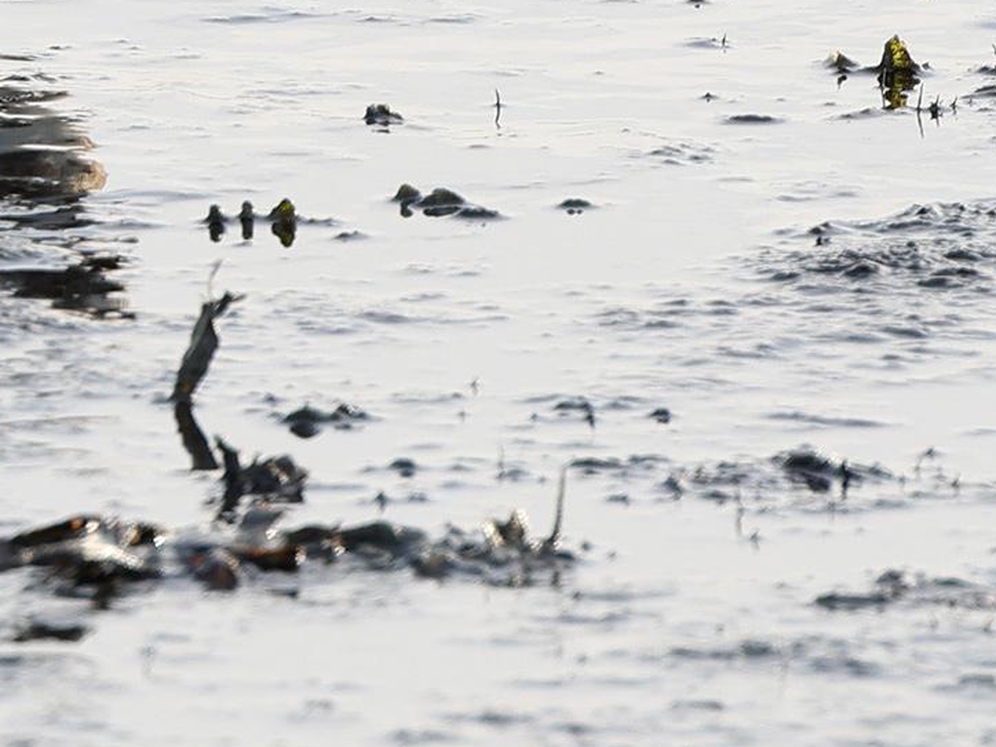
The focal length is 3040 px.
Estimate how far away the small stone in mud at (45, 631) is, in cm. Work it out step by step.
Opposite edges: (15, 632), (87, 631)
Physical size ≈ 14.7 cm
Apparent size = √((87 - 15)² + (632 - 631)²) = 72 px
Distance from the camera = focal length × physical size / apparent size = 3040 × 14.7 / 72 = 620.7 cm
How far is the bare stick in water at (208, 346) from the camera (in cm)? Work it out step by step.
Opposite edges: (226, 291), (176, 402)
Physical size ≈ 28.6 cm
Apparent size = √((226 - 176)² + (402 - 291)²) = 122 px
Distance from the camera = focal length × physical size / apparent size = 3040 × 28.6 / 122 = 712.7 cm
